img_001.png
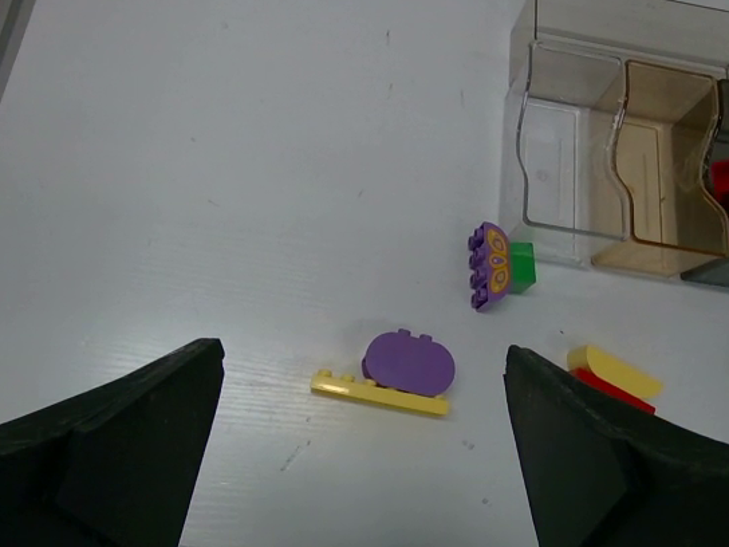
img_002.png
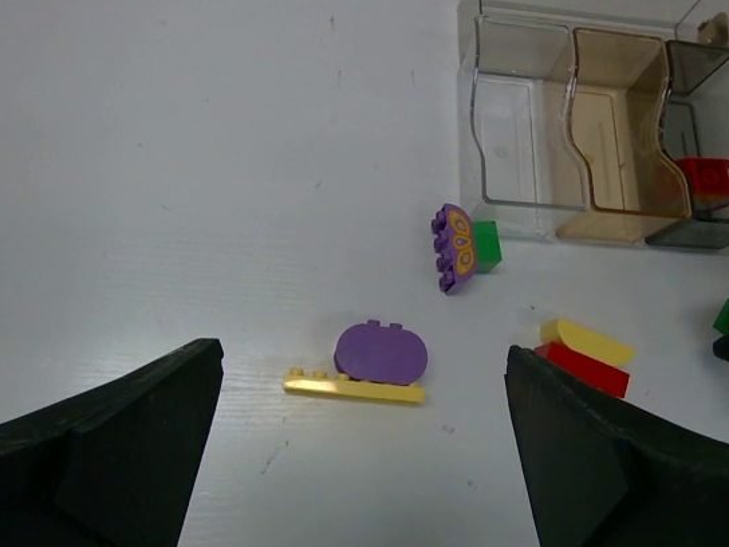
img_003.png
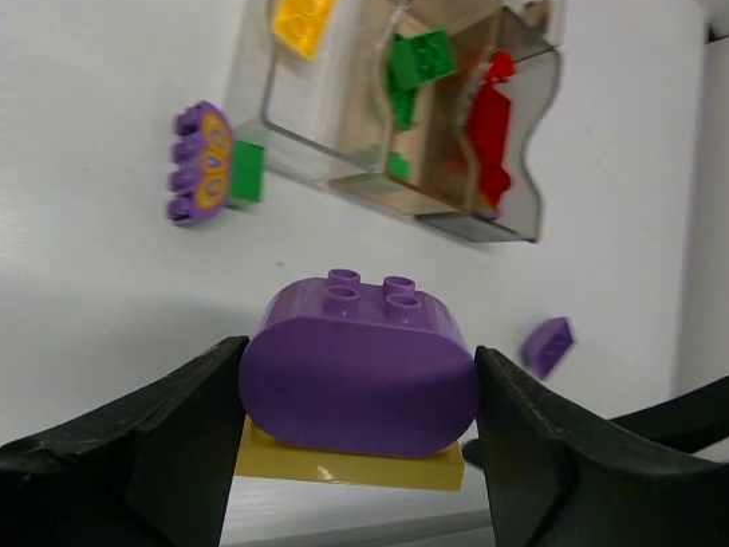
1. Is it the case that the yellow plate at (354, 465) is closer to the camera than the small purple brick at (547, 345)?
Yes
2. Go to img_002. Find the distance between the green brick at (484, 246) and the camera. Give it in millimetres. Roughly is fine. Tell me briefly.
Maybe 388mm.
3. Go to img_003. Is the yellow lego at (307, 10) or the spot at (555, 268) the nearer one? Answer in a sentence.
It's the yellow lego at (307, 10).
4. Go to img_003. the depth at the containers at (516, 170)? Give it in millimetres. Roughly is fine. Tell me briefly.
Somewhere near 429mm.
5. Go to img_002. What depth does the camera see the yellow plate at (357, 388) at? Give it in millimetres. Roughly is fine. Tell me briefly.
Maybe 349mm.
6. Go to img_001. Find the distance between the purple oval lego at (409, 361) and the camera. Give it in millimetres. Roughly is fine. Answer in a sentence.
It's roughly 360mm from the lens.
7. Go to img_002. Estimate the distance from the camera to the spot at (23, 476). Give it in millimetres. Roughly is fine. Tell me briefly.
About 70mm.
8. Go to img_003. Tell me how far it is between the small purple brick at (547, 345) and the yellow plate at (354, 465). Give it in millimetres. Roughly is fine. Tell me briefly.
Around 391mm, point to point.
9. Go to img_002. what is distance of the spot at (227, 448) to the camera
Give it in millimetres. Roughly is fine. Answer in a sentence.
The depth is 357mm.
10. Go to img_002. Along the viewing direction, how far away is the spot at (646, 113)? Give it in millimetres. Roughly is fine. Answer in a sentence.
I'd say 442mm.
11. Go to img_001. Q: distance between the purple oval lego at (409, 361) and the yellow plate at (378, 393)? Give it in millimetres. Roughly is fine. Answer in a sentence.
It comes to 31mm.
